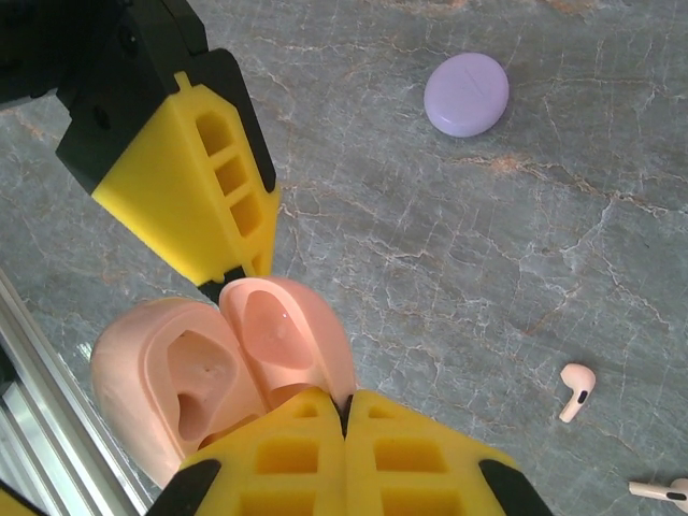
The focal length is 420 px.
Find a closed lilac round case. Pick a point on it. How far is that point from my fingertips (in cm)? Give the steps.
Where the fingertips would meet: pixel (350, 412), depth ≈ 9.3 cm
Closed lilac round case: pixel (467, 95), depth ≈ 24.4 cm
Forward = object depth - fingertip depth = 24.4 - 9.3 = 15.1 cm
Right of the fingertips ≈ 6.9 cm
Down from the fingertips ≈ -12.8 cm
Total distance = √(forward² + right² + down²) = √(15.1² + 6.9² + (-12.8)²) = 21.0 cm
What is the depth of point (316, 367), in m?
0.08
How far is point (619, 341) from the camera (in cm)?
22.8
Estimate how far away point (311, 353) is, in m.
0.08
